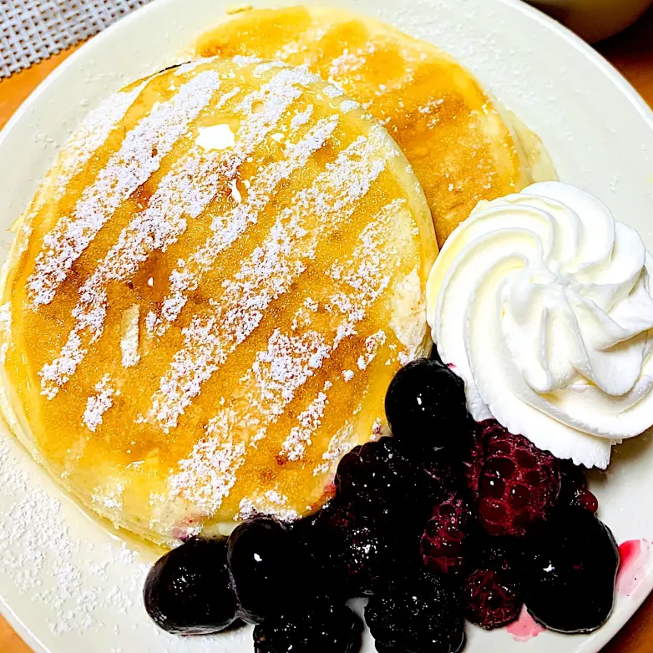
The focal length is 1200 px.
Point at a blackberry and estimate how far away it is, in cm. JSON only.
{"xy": [385, 481], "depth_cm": 24.8}
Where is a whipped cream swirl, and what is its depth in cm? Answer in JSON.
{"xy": [554, 320], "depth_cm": 25.4}
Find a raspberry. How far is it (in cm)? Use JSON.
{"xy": [512, 482], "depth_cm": 24.6}
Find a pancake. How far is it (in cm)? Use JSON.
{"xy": [401, 102], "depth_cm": 29.6}
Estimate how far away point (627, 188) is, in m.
0.29
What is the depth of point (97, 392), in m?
0.26
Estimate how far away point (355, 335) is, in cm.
26.6
